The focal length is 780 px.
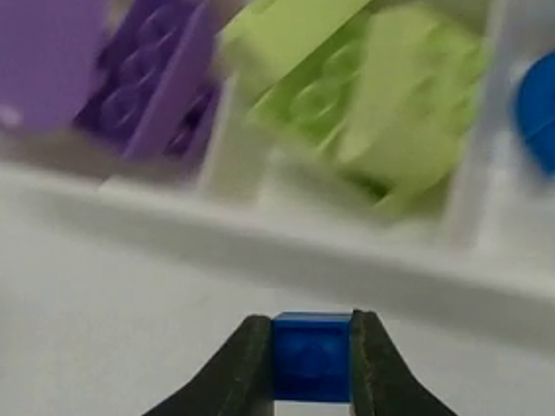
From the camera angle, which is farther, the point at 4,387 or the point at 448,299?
the point at 4,387

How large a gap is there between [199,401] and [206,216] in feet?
0.454

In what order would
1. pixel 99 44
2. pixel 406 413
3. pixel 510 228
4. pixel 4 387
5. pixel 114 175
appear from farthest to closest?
1. pixel 4 387
2. pixel 114 175
3. pixel 99 44
4. pixel 510 228
5. pixel 406 413

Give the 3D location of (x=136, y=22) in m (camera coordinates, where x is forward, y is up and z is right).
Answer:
(0.295, 0.069, -0.052)

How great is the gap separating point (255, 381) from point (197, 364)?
0.641ft

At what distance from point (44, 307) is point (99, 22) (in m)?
0.129

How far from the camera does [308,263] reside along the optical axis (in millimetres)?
288

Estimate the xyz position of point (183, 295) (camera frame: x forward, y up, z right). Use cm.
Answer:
(31.0, -3.5, -3.7)

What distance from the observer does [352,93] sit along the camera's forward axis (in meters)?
0.242

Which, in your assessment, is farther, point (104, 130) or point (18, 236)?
point (18, 236)

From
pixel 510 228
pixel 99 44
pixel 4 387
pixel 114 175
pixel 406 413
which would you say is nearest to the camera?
pixel 406 413

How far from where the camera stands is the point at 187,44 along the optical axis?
0.906ft

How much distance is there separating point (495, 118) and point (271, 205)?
0.092 metres

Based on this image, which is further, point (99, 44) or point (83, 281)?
point (83, 281)

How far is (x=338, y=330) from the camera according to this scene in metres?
0.140

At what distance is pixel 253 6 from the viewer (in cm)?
24.2

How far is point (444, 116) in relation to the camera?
0.223 m

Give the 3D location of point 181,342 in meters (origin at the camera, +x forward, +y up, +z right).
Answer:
(0.306, -0.053, -0.037)

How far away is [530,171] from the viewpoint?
253 millimetres

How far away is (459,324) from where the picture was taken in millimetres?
258

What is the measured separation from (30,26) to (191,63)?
0.055 meters

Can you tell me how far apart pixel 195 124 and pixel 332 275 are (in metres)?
0.078

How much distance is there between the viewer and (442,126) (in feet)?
0.734
